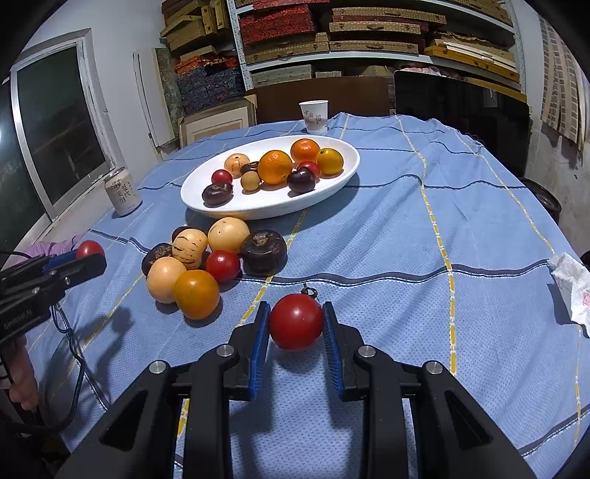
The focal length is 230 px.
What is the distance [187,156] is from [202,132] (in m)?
1.029

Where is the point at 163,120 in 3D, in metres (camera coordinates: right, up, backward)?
(-0.983, 0.967, -1.255)

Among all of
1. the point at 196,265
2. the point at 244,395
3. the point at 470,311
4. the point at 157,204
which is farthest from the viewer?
the point at 157,204

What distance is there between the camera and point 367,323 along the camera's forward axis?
0.466ft

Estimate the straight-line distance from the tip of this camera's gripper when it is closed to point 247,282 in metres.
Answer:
0.075

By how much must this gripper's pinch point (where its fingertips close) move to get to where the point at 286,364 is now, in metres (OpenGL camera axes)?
(-0.007, -0.034, -0.001)

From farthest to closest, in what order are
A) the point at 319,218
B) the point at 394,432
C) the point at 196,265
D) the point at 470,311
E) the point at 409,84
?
1. the point at 409,84
2. the point at 319,218
3. the point at 196,265
4. the point at 470,311
5. the point at 394,432

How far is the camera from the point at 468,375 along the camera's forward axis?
0.093 meters

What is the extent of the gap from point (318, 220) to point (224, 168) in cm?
22.2

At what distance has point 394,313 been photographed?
0.143 meters

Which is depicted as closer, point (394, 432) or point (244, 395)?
point (394, 432)

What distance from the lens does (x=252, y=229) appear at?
0.245 m

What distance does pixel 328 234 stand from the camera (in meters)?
0.220

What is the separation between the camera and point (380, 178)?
291 mm

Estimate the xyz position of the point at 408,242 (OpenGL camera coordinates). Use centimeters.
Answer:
(10.4, 0.8, -19.4)

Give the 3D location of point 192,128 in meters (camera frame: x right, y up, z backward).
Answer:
(-0.754, 0.893, -1.349)

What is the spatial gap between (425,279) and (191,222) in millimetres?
280

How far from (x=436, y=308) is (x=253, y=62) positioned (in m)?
1.580

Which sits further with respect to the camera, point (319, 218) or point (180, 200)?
point (180, 200)

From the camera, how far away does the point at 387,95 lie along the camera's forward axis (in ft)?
3.327

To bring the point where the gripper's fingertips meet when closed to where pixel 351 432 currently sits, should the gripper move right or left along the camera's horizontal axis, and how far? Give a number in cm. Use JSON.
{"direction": "right", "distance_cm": 2.8}

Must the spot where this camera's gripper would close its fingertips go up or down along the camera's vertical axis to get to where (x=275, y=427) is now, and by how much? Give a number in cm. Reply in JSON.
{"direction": "down", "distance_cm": 6.2}

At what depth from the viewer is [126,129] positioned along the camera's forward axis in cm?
100.6

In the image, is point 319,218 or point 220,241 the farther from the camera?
point 319,218

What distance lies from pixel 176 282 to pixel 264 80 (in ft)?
4.965

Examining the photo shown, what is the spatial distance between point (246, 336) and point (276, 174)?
0.231 meters

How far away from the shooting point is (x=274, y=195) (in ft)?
0.913
